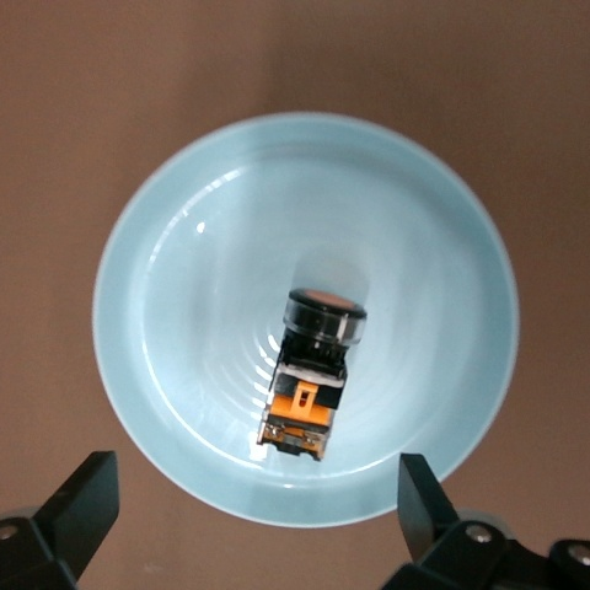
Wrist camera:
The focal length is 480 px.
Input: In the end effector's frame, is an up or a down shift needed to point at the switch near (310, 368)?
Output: up
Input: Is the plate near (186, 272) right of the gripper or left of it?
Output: left
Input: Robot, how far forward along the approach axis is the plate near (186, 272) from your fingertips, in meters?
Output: 0.061 meters
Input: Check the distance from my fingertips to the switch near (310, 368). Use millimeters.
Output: 49 millimeters
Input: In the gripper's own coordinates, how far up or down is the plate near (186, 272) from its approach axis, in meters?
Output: 0.070 meters up
